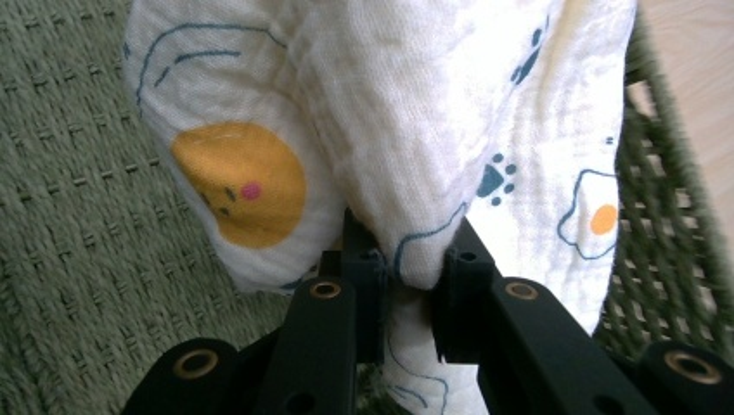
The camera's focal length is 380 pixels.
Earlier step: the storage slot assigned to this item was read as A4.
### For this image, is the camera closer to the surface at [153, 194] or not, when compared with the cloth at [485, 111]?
nope

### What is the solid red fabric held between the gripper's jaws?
It's white with a print, not solid red.

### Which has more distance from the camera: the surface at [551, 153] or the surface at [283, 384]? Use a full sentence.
When the surface at [283, 384] and the surface at [551, 153] are compared by camera distance, the farther is the surface at [551, 153].

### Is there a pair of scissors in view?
No, there are no scissors in view.

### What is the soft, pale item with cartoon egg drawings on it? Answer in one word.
Cloth

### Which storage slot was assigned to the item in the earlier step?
The item was assigned to storage slot A4.

